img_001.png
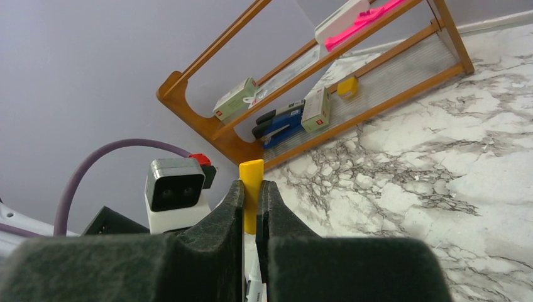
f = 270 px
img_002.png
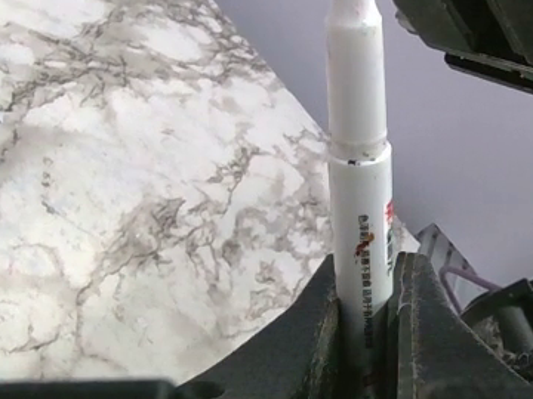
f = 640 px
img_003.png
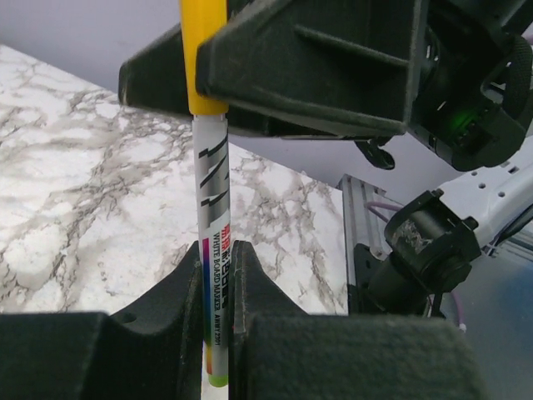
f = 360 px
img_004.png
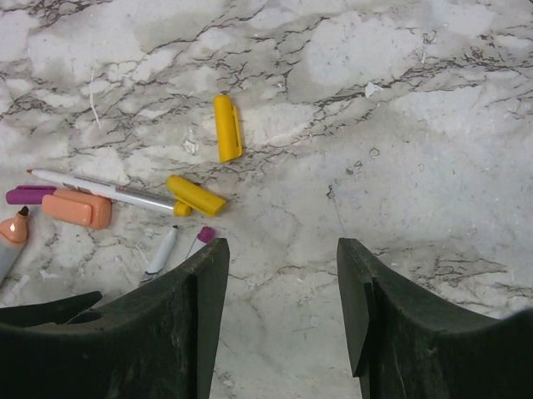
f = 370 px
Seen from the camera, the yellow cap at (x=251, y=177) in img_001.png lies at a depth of 139 millimetres.
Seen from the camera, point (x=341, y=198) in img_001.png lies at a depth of 450 millimetres.
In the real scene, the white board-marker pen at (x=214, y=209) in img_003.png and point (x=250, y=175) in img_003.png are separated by 496 millimetres, point to point.
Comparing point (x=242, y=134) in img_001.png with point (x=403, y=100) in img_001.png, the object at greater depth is point (x=242, y=134) in img_001.png.
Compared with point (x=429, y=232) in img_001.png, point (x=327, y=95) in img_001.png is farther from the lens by 332 millimetres.
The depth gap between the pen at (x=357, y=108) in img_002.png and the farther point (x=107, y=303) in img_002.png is 299 millimetres.
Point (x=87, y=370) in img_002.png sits 357 millimetres from the camera.
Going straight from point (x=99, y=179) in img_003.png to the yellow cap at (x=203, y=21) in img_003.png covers 407 millimetres.
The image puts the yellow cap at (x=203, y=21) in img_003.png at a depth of 87 millimetres.
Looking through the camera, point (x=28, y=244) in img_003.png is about 327 millimetres away.
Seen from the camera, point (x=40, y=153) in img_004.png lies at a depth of 293 millimetres.
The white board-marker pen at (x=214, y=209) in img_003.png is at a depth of 104 millimetres.
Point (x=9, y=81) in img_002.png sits 442 millimetres from the camera.
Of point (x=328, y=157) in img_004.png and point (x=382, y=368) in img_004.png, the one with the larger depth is point (x=328, y=157) in img_004.png.
